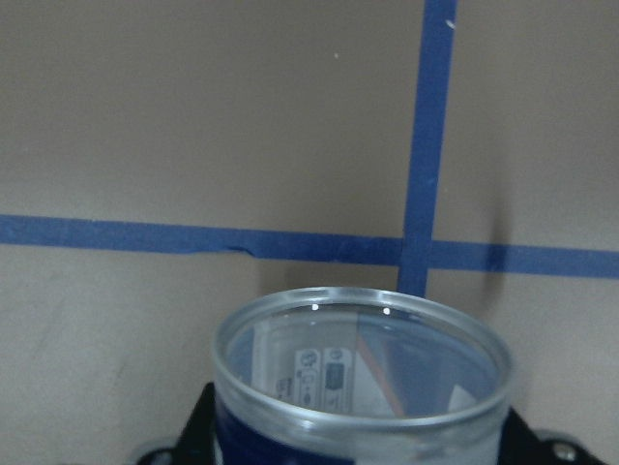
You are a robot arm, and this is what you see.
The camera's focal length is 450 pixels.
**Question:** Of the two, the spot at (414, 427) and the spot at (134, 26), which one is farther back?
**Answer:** The spot at (134, 26) is more distant.

